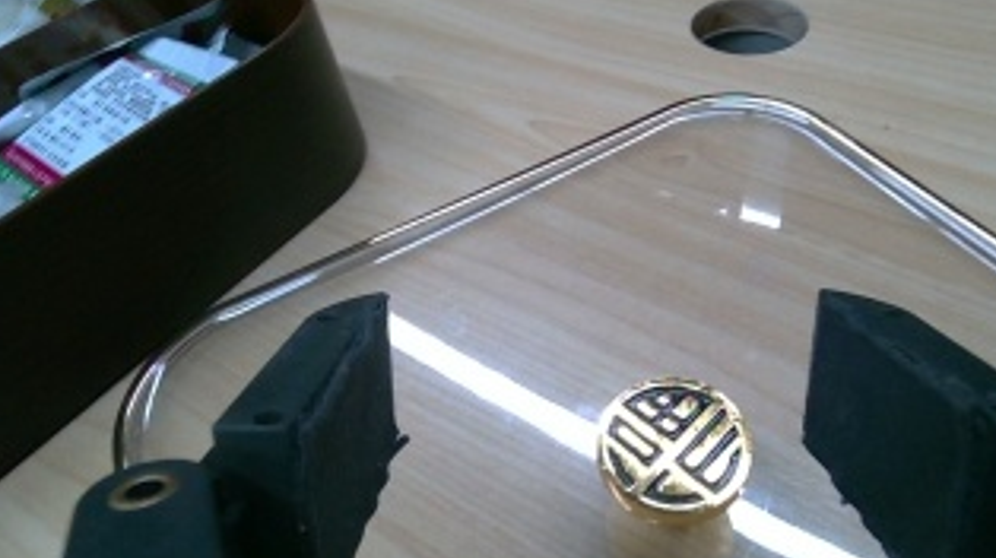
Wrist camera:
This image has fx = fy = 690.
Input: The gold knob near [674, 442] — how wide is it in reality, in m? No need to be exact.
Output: 0.03 m
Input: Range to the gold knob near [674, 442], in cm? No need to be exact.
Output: 15 cm
